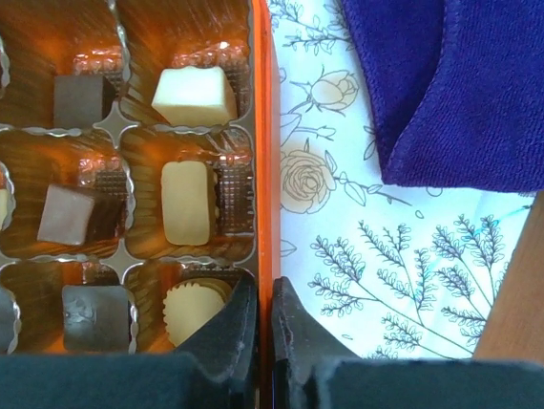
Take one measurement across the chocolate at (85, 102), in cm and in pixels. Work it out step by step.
True size: about 2.0 cm
Edge pixels: (85, 75), (85, 127)
Size in pixels = 127 - 75 = 52 px
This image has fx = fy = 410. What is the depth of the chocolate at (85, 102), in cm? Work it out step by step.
Distance = focal length * true size / size in pixels = 410 * 2.0 / 52 = 15.8 cm
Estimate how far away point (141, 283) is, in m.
0.150
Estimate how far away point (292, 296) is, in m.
0.118
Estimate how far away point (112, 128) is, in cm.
13.7
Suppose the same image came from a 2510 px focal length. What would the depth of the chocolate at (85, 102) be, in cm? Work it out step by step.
Distance = focal length * true size / size in pixels = 2510 * 2.0 / 52 = 96.5 cm
